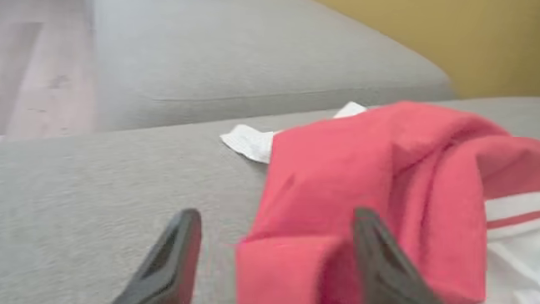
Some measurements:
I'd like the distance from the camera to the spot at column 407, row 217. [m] About 0.152 m from the camera.
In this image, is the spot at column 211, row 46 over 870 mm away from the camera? No
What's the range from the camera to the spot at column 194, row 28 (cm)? Depth: 68.5 cm.
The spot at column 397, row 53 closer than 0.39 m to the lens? No
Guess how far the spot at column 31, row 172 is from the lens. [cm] Approximately 27.1 cm.
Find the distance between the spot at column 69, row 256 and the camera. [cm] That's 19.9 cm.
